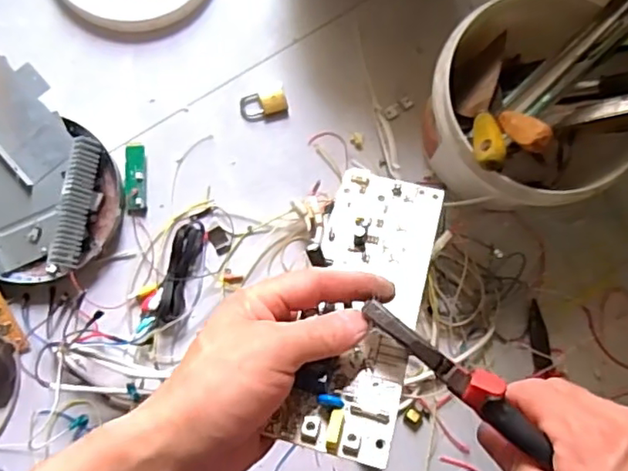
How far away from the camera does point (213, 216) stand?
739 millimetres

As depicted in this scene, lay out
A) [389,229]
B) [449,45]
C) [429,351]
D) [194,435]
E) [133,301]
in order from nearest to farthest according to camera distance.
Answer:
[194,435], [429,351], [389,229], [449,45], [133,301]

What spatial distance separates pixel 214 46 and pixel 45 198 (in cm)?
28.5

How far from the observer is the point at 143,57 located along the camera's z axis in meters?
0.765

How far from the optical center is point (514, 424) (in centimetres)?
31.5

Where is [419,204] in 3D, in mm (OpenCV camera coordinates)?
(72, -21, 407)

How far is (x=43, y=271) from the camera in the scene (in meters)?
0.714

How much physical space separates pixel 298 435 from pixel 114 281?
1.489 feet

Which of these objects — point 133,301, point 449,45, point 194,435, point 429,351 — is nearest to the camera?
point 194,435

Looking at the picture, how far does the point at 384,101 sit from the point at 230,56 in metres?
0.208

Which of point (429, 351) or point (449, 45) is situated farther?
point (449, 45)

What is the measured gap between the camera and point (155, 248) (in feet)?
2.386

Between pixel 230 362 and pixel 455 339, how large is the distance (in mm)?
489

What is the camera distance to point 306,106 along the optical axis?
0.767 metres

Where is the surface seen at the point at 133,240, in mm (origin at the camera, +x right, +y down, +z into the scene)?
(-220, 6, 727)

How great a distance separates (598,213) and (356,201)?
486mm

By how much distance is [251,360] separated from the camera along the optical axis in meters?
0.288

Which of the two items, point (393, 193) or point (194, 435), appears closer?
point (194, 435)

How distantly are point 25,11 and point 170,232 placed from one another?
0.338 m

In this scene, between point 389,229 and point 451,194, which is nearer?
point 389,229

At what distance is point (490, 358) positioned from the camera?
73.3 cm

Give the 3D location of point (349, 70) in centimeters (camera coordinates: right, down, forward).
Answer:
(4.5, -21.3, 76.9)

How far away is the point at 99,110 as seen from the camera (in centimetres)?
73.5
